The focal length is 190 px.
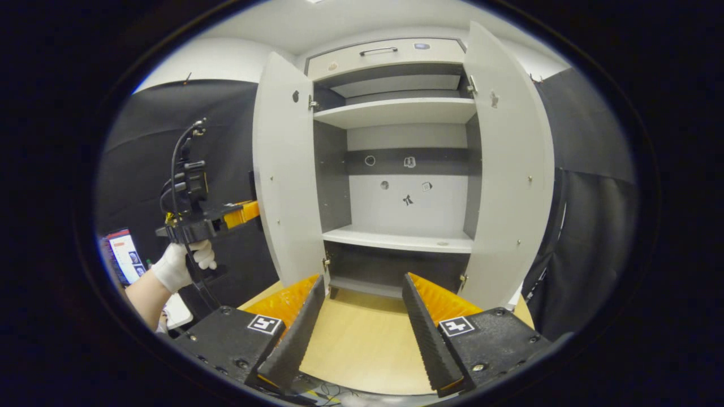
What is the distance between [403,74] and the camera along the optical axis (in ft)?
1.43

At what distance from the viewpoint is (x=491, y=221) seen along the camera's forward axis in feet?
0.99

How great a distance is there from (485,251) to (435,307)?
322 millimetres

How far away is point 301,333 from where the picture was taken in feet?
0.24

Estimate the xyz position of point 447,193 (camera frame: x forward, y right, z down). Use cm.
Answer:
(71.1, 35.4, -7.3)

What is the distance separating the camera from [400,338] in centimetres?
47.3

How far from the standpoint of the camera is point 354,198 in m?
0.87

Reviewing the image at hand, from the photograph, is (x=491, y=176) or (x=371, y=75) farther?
(x=371, y=75)

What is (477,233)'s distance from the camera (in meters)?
0.41

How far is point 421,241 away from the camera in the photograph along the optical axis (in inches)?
22.40

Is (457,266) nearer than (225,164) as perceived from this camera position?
Yes

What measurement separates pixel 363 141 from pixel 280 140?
475 mm

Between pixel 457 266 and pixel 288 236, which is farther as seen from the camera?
pixel 457 266

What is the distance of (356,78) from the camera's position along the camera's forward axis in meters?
0.47

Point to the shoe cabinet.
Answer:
(396, 56)

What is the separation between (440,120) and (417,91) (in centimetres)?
22.1

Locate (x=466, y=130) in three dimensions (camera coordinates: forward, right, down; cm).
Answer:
(57.3, 40.6, -35.0)

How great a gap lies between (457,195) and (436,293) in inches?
27.46
